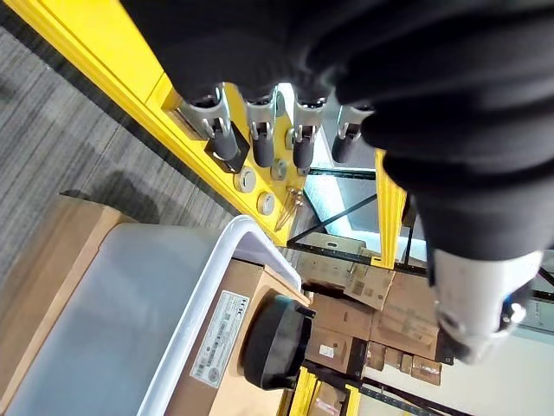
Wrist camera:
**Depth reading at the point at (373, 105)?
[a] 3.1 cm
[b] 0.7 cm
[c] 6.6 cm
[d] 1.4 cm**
[c] 6.6 cm

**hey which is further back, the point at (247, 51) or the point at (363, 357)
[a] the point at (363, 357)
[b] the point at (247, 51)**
[a] the point at (363, 357)

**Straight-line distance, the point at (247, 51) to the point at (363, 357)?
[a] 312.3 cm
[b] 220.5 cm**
[b] 220.5 cm

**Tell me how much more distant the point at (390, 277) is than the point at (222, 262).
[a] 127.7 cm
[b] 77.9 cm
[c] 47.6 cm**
[a] 127.7 cm

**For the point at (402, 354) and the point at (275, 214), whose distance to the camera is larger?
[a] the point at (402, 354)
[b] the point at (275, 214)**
[a] the point at (402, 354)

